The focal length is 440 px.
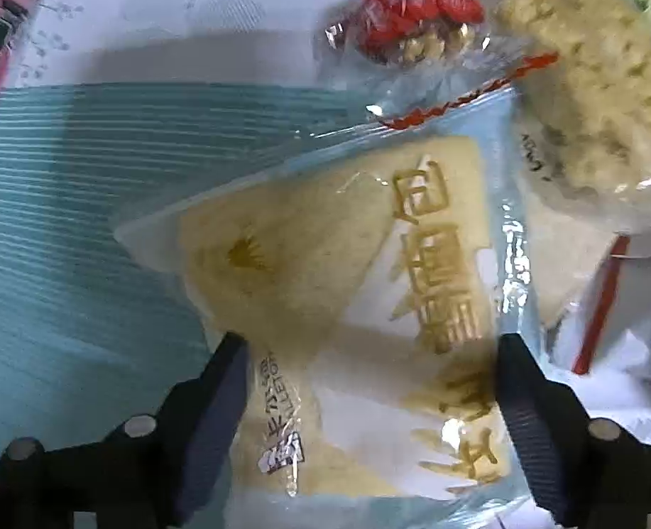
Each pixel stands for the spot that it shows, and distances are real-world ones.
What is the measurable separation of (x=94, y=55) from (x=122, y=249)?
0.330ft

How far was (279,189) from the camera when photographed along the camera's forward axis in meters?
0.113

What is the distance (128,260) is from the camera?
166 mm

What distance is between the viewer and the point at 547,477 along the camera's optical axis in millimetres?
69

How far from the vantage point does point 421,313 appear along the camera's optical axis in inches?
4.23

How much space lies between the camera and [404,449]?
109 mm

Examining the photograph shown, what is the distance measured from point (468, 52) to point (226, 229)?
0.310 feet

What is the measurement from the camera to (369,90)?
0.163m

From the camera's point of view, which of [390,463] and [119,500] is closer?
[119,500]

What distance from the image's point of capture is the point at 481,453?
10.7 cm

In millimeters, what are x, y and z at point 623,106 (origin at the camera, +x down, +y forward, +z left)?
(-51, 111, -97)

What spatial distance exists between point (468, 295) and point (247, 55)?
13.5 cm

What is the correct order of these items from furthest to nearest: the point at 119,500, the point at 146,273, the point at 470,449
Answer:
the point at 146,273
the point at 470,449
the point at 119,500

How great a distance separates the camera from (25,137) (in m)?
0.176

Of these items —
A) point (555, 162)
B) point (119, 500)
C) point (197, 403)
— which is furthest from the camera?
point (555, 162)

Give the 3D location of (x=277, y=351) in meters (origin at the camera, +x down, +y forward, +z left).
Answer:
(0.023, 0.114, 0.013)

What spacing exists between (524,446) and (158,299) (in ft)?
0.455

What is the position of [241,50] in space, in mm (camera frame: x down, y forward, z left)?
(-91, 169, 38)

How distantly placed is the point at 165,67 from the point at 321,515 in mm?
185

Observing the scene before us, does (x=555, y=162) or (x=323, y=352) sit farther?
(x=555, y=162)

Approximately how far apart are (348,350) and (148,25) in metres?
0.176

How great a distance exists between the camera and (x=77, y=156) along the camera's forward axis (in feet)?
0.566

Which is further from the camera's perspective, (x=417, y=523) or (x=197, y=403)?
(x=417, y=523)
